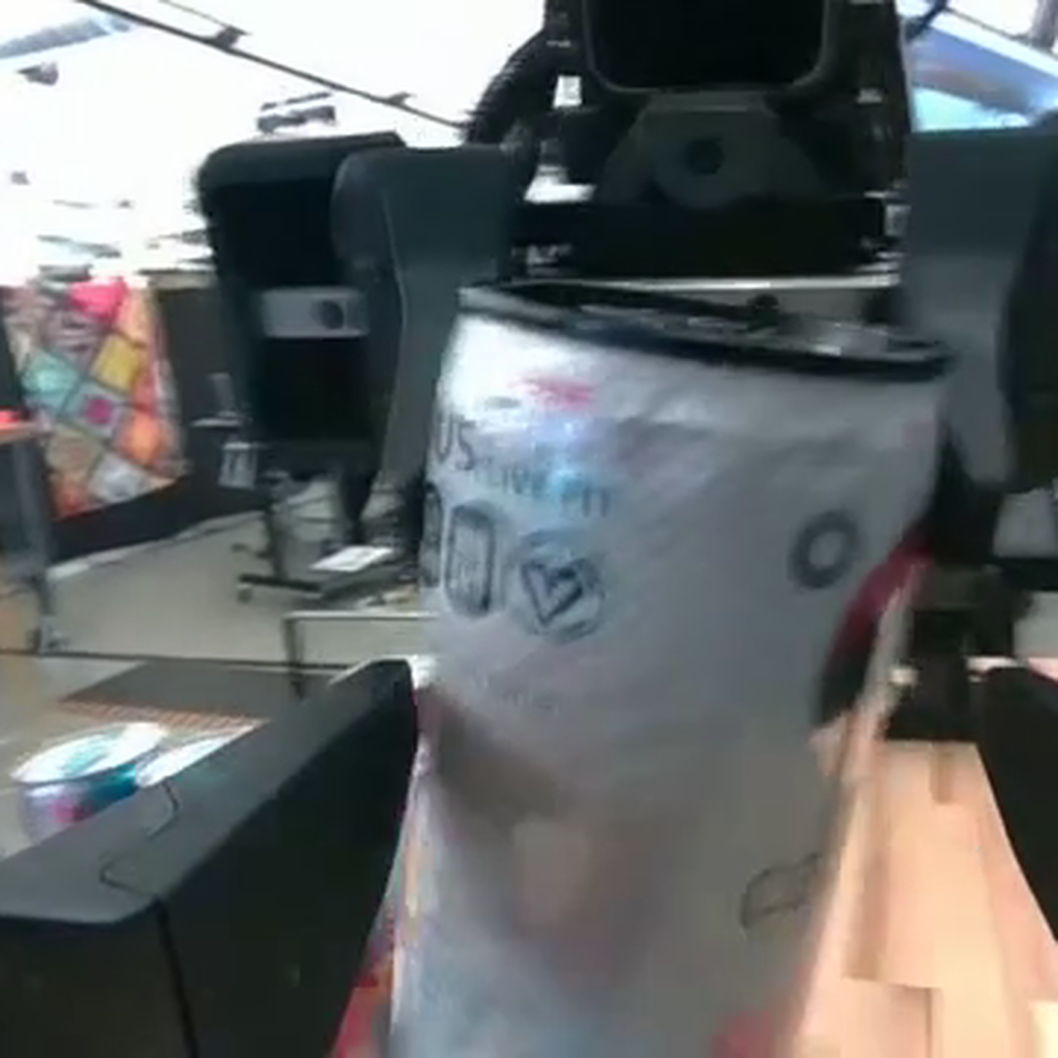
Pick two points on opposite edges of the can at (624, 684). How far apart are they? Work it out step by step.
Actual span ≈ 4.3 cm
Opposite edges: (436, 665), (851, 709)
Span in the image = √((851 − 436)² + (709 − 665)²) = 417 px
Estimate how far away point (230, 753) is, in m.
0.079
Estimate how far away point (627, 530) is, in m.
0.086
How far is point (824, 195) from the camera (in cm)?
16.4
